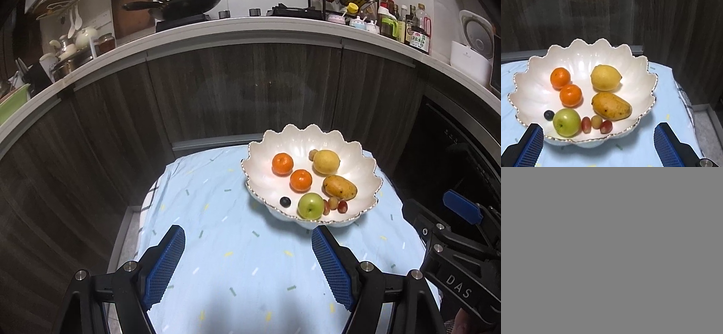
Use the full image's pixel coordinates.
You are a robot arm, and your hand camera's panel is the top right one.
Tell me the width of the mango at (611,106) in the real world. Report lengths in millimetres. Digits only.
48
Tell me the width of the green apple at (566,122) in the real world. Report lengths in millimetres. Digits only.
48
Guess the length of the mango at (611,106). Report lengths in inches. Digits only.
2.9
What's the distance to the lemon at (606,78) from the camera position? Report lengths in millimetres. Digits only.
379
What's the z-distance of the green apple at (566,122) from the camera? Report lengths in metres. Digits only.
0.303
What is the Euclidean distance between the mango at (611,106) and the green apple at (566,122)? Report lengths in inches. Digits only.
3.4
